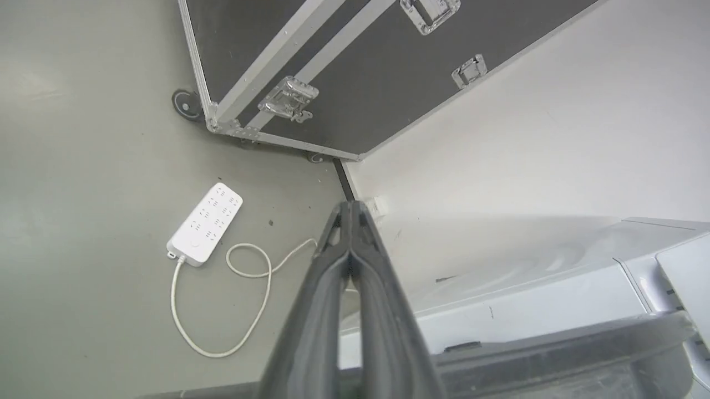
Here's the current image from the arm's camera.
The distance from the camera to the spot at (x=283, y=278) is 0.83 m.
The distance between the lens and the spot at (x=75, y=175) is 0.55 m.
The spot at (x=405, y=181) lies at roughly 1.20 m from the camera.
